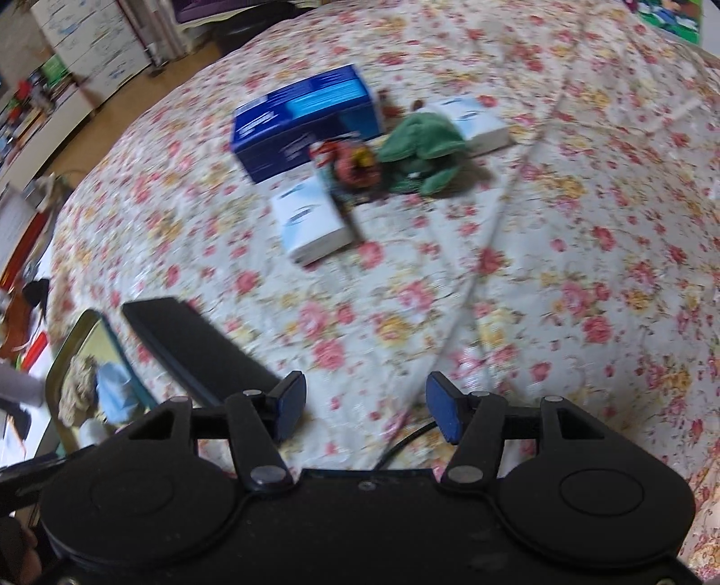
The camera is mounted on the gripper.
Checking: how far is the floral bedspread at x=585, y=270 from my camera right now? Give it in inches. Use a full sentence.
The floral bedspread at x=585, y=270 lies at roughly 9.1 inches from the camera.
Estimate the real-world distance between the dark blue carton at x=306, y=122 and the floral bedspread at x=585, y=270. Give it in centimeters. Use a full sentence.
The floral bedspread at x=585, y=270 lies at a distance from the dark blue carton at x=306, y=122 of about 28.4 centimeters.
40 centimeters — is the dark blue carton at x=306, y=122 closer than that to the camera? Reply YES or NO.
YES
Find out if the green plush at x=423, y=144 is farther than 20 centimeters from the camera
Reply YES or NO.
YES
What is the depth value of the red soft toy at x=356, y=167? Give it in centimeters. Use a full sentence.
The distance between the lens and the red soft toy at x=356, y=167 is 25.7 centimeters.
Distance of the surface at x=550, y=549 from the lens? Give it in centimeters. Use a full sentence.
The estimated depth of the surface at x=550, y=549 from the camera is 3.4 centimeters.
